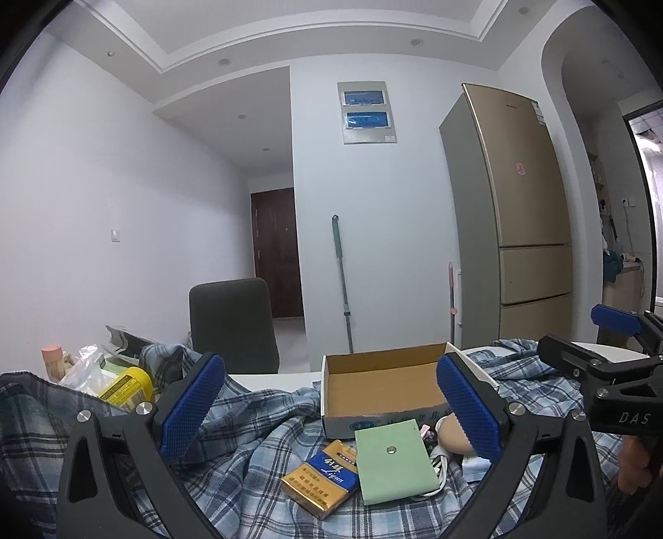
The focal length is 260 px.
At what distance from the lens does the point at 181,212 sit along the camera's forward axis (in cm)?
211.2

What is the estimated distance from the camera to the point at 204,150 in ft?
8.111

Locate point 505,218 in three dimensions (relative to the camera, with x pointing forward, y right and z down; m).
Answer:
(0.877, 0.740, -0.260)

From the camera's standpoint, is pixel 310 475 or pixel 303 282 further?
pixel 303 282

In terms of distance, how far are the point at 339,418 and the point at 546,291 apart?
117.9 centimetres

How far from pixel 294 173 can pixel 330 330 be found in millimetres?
946

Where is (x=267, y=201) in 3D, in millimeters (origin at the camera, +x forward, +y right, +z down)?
(4051, -1070, -1306)

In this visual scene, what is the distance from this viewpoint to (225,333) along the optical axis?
38.92 inches

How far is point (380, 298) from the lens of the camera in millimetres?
1436

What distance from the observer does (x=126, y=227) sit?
1373mm

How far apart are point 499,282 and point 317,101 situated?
148.6 centimetres

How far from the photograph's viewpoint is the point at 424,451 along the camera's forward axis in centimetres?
19.7

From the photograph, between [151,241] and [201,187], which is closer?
[151,241]

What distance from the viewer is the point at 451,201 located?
1361mm

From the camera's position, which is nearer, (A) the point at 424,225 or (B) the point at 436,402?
(B) the point at 436,402

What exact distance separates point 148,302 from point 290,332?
6.935 ft

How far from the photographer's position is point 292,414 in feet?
0.983

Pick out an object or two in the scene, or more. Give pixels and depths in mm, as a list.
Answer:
- rumpled plaid shirt (257,427): 261 mm
